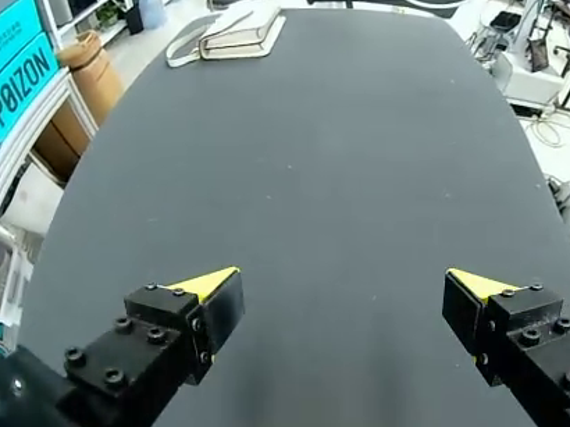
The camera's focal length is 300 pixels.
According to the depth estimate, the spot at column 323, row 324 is 23.7 cm from the camera.
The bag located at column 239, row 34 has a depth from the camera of 45.3 cm.
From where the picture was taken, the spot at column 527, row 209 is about 25.8 cm away.
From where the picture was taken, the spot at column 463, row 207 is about 27.4 cm away.
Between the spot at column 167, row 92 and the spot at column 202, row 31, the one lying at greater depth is the spot at column 202, row 31.
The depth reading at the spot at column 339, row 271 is 26.0 cm.
